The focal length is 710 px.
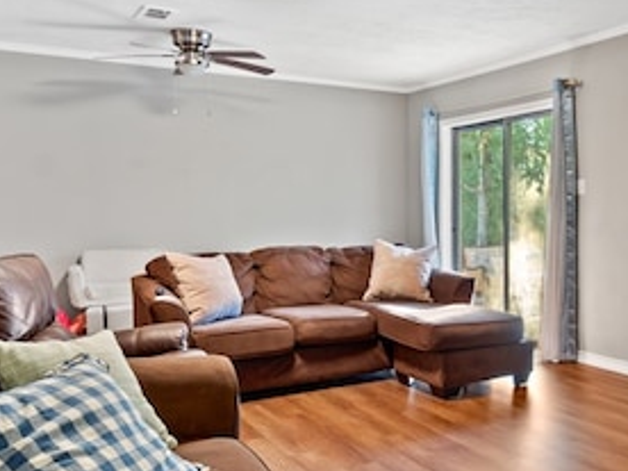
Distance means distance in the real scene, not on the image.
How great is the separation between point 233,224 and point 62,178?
1358mm

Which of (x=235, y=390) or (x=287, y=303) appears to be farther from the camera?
(x=287, y=303)

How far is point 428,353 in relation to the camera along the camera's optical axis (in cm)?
436

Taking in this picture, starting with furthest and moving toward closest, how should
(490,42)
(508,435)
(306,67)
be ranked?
(306,67) → (490,42) → (508,435)

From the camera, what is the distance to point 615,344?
468cm

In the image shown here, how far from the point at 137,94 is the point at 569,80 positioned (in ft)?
11.4

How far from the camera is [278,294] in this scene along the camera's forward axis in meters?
5.50

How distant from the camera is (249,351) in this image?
4520 millimetres

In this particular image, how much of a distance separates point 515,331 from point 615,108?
1723 mm

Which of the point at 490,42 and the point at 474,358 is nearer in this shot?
the point at 474,358

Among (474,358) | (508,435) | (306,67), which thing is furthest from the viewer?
(306,67)

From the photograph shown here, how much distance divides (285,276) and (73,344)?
3305 mm

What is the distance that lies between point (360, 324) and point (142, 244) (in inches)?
87.7

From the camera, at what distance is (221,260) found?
17.2 ft

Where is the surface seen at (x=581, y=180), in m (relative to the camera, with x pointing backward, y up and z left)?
(-4.97, 0.41, -1.98)

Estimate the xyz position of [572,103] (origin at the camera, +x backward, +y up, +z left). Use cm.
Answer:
(-498, 98, -191)

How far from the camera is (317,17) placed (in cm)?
468

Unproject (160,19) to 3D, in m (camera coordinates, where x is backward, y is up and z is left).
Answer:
(-4.94, 1.42, 0.96)

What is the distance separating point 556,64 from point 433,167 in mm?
1724

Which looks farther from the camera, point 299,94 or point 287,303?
point 299,94

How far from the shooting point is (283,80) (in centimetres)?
667

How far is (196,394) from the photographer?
97.9 inches

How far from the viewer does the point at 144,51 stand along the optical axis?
5.90 metres
